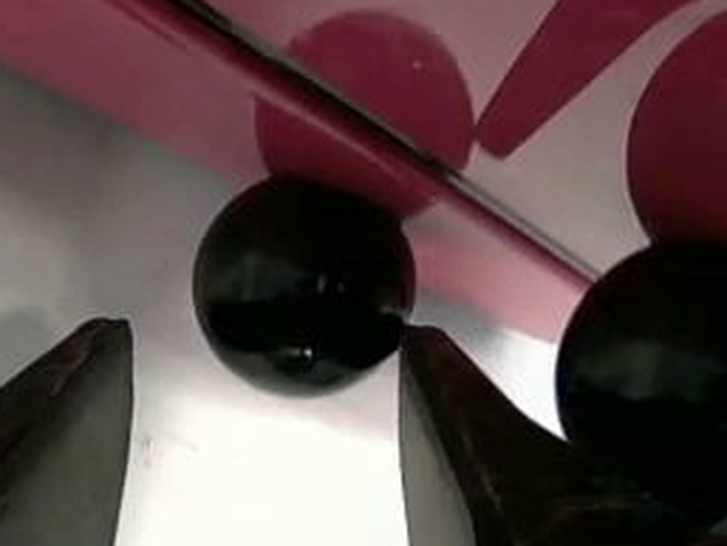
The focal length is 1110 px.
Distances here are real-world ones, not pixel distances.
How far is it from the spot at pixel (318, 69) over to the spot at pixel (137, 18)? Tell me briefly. Close to 18 millimetres.
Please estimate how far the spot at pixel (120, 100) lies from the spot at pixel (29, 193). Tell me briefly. Best guess: 29 millimetres.
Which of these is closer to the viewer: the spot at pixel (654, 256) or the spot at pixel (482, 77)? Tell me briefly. The spot at pixel (482, 77) is closest.
